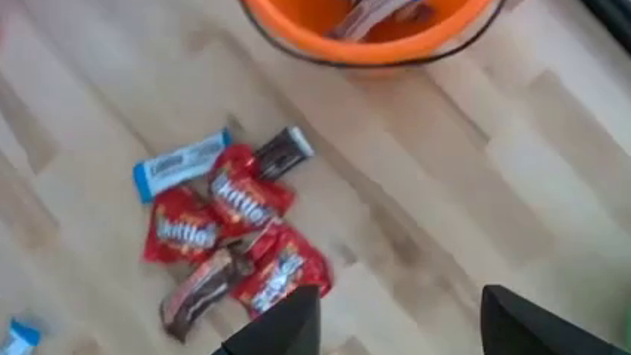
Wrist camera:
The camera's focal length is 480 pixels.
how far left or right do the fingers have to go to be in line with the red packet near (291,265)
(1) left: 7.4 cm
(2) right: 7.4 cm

1

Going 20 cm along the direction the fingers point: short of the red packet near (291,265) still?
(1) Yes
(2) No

1

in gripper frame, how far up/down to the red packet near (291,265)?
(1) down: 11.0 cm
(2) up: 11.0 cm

1

